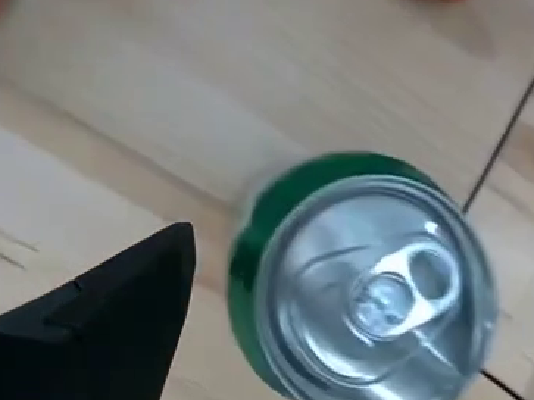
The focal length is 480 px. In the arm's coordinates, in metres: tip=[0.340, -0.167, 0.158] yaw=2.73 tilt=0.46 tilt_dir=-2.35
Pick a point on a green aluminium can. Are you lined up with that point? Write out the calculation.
Green aluminium can: at (362, 308)
Going straight down, the gripper lands at: (331, 231)
Error right in the image: about 0.010 m
Error up in the image: about -0.025 m
Image right, in the arm's axes = (cos(yaw), sin(yaw)) = (cos(2.73), sin(2.73)) = (-0.916, 0.400)
Image up, in the arm's axes = (-sin(yaw), cos(yaw)) = (-0.400, -0.916)
Move = error right * image right + error up * image up = 0.010 * (-0.916, 0.400) + (-0.025) * (-0.400, -0.916) = (0.001, 0.027) m
New position = tip + move = (0.340, -0.167) + (0.001, 0.027) = (0.341, -0.140) m
Distance to move = sqrt(0.001^2 + 0.027^2) = 0.027 m
Lined up (within 0.02 m)? 0.027 >= 0.02, so no
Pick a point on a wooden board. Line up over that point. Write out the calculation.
Wooden board: at (215, 28)
Going straight down, the gripper lands at: (331, 231)
Error right in the image: about -0.042 m
Error up in the image: about 0.087 m
Image right, in the arm's axes = (cos(yaw), sin(yaw)) = (cos(2.73), sin(2.73)) = (-0.916, 0.400)
Image up, in the arm's axes = (-sin(yaw), cos(yaw)) = (-0.400, -0.916)
Move = error right * image right + error up * image up = -0.042 * (-0.916, 0.400) + 0.087 * (-0.400, -0.916) = (0.004, -0.096) m
New position = tip + move = (0.340, -0.167) + (0.004, -0.096) = (0.344, -0.263) m
Distance to move = sqrt(0.004^2 + (-0.096)^2) = 0.096 m
Lined up before the move (within 0.02 m)? 0.096 >= 0.02, so no
